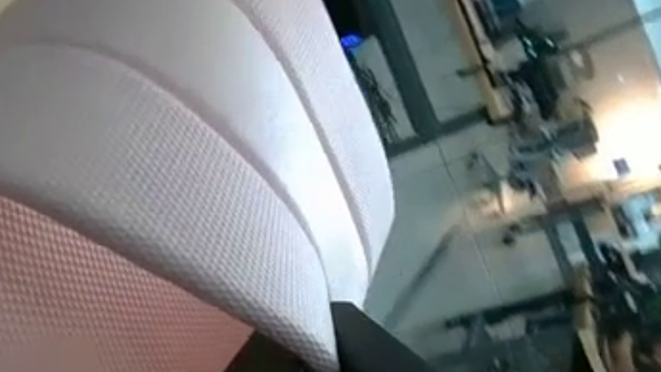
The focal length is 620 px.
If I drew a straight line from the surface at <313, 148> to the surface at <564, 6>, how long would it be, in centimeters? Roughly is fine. 432 centimeters
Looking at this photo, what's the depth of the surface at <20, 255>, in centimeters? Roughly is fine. 10 centimeters
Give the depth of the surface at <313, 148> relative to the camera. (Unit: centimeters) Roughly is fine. 11 centimeters
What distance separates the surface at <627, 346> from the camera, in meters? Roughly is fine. 3.17 meters
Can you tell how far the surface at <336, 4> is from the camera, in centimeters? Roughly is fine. 290 centimeters
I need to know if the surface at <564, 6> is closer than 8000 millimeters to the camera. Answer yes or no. Yes
